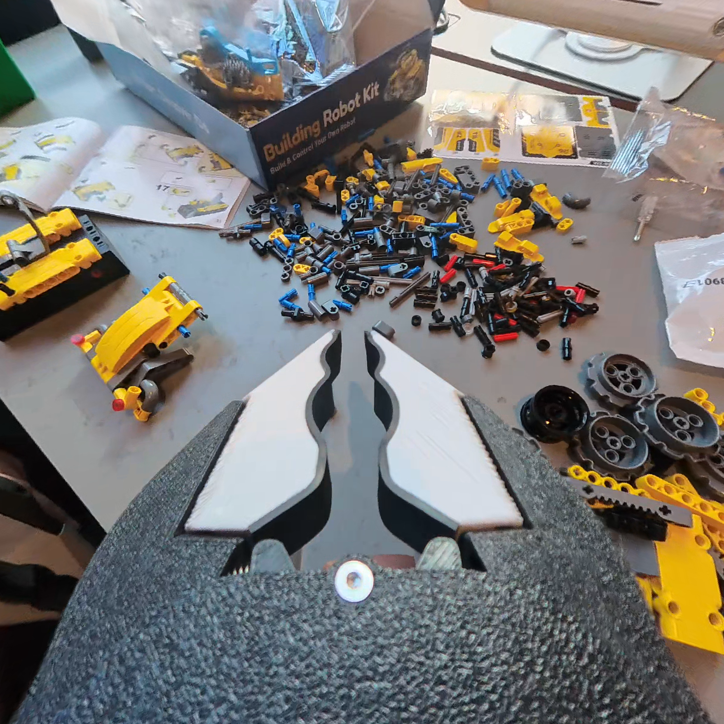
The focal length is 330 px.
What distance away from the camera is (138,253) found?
0.290 m

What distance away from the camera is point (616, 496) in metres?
0.169

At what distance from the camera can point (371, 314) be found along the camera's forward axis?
0.825ft

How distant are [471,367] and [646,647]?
7.34 inches

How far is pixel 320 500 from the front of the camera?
0.229 feet

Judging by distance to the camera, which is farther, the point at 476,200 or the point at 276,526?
the point at 476,200

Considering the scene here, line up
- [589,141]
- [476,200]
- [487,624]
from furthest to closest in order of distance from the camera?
[589,141] > [476,200] > [487,624]

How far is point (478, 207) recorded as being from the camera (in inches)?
11.85

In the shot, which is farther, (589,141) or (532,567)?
(589,141)

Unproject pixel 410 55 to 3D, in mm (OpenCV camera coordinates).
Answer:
(48, -301, 335)

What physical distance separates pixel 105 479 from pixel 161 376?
0.071 metres

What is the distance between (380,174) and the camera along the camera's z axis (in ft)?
1.027

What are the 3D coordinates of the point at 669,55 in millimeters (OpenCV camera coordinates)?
(356, -353, 398)

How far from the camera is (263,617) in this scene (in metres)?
0.046

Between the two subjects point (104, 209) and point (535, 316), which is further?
point (104, 209)

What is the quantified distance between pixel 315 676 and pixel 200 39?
50.4cm

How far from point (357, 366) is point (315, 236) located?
12.1 cm

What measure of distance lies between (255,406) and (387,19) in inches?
18.70

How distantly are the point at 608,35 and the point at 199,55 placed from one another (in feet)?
1.308

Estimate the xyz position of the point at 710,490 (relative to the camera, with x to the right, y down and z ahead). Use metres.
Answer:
(0.189, 0.070, 0.182)

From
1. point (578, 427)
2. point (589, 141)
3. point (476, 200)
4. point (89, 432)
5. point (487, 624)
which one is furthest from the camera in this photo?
point (589, 141)

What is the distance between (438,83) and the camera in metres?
0.403

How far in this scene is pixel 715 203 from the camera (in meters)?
0.266
